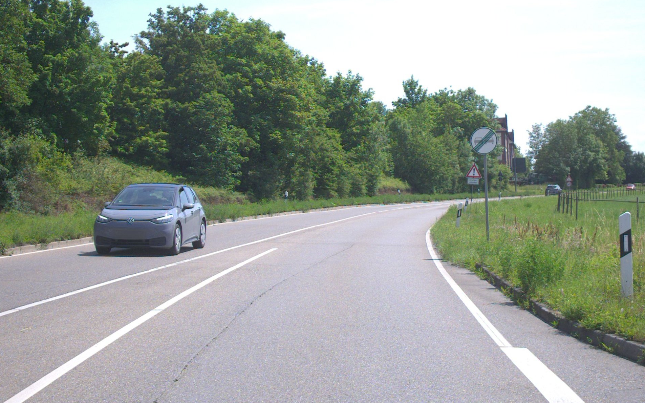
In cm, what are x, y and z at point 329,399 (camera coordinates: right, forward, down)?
(5, 839, 142)

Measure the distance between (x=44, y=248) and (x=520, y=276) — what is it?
12802 mm

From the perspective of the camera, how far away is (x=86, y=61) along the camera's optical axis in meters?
56.1

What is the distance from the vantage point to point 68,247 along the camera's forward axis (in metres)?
27.1

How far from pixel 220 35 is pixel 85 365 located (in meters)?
67.0

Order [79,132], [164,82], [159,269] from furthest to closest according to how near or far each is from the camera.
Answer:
[164,82] → [79,132] → [159,269]

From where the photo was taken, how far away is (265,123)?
238ft

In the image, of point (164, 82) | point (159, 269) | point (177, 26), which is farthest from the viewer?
point (177, 26)

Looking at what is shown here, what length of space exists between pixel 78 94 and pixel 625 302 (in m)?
45.6

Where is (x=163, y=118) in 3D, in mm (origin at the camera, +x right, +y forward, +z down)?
(-9114, 66220, -4693)

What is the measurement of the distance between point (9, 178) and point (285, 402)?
32.8 meters

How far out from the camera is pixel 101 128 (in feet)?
181

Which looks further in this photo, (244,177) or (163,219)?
(244,177)

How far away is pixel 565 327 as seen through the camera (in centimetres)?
1237

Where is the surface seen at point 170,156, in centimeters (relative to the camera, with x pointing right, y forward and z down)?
(-840, 6424, -247)

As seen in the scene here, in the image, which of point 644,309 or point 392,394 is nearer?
point 392,394

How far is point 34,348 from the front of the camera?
10796 millimetres

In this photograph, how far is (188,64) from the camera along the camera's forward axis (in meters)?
69.8

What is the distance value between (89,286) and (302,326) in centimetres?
570

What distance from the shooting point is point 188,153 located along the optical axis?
6880 cm

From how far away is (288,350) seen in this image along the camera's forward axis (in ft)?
35.6

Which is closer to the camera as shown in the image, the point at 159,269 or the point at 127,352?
the point at 127,352

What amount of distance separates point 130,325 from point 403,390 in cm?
462
